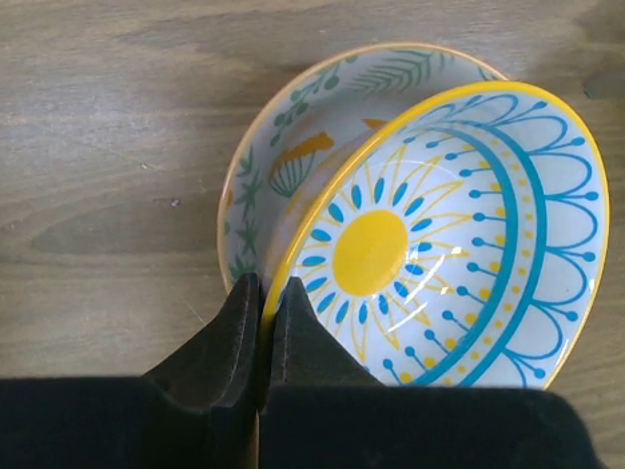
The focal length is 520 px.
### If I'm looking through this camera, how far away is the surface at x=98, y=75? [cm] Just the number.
19.6

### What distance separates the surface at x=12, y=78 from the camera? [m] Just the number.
0.190

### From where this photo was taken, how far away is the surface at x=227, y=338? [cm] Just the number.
9.6

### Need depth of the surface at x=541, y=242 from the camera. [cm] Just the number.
17.8

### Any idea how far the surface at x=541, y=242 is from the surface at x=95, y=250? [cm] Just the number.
16.9

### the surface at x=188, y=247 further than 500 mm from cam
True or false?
False

